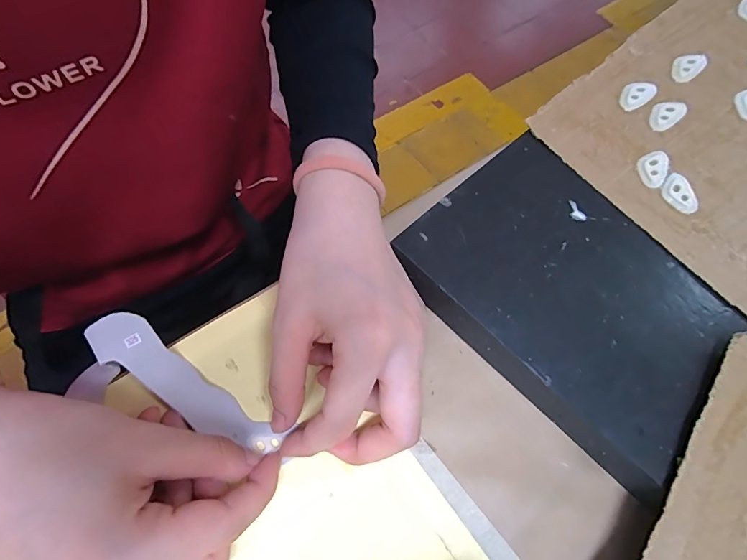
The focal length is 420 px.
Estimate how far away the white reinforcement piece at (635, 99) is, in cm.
28.0
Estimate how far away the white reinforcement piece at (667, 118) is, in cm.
27.4
